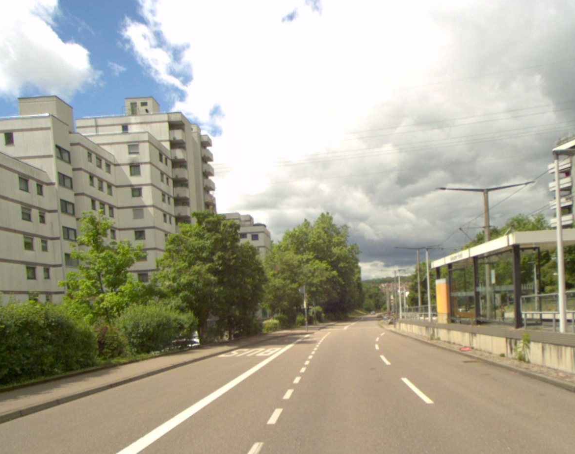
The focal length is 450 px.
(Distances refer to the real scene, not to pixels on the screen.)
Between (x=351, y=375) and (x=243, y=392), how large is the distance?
3399 mm

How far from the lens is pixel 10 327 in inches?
424

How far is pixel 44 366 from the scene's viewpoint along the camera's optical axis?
1176cm

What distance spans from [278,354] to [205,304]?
6.52 m

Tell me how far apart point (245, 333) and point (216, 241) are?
9.59 metres

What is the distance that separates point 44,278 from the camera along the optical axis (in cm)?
4608

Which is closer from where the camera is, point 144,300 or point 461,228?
point 144,300

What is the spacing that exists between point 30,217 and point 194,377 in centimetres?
3994

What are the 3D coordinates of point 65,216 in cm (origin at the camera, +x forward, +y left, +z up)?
(4968, 2249, 54)

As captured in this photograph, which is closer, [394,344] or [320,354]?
[320,354]

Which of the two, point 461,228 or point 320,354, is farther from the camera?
point 461,228

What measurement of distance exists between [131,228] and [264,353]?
45745 mm

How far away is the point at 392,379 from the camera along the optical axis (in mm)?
10412

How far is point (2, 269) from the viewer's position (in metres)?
40.8

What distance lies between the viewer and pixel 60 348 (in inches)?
495

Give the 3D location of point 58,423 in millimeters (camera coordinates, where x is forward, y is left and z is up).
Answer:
(7516, 3882, -3359)

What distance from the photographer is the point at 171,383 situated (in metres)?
11.7

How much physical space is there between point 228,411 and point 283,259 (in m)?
40.3

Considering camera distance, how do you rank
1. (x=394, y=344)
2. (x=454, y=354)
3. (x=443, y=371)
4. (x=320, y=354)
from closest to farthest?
(x=443, y=371) → (x=454, y=354) → (x=320, y=354) → (x=394, y=344)

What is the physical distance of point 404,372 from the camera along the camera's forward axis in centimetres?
1150

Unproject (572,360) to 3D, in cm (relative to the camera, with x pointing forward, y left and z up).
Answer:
(835, -592, -269)

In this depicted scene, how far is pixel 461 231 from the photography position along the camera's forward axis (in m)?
29.8

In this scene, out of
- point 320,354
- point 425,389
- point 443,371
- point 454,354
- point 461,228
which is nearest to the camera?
point 425,389
